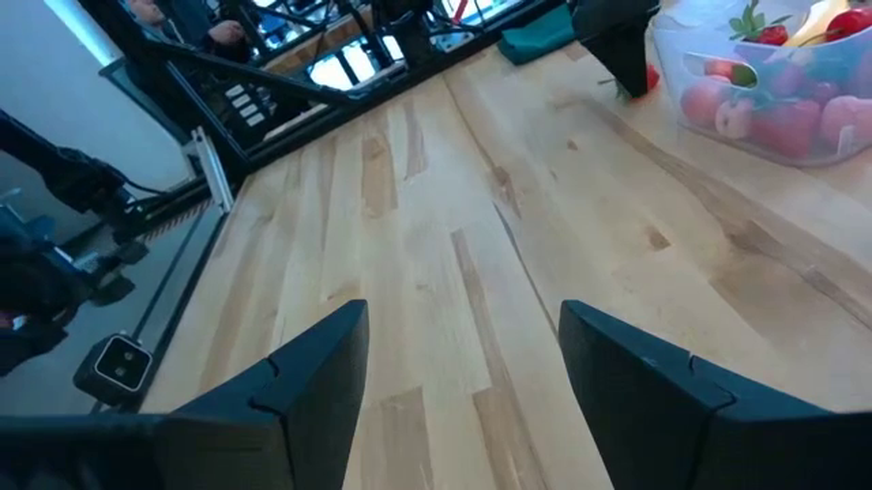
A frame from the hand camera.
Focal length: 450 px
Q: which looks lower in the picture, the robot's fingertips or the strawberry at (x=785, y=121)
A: In the picture, the robot's fingertips appear lower than the strawberry at (x=785, y=121).
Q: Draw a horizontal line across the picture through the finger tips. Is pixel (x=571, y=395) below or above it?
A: Pixel (x=571, y=395) appears below the finger tips in the picture.
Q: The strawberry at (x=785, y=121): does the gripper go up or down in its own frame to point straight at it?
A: Shift up.
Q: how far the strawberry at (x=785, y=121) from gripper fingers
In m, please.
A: 0.279 metres in a straight line.
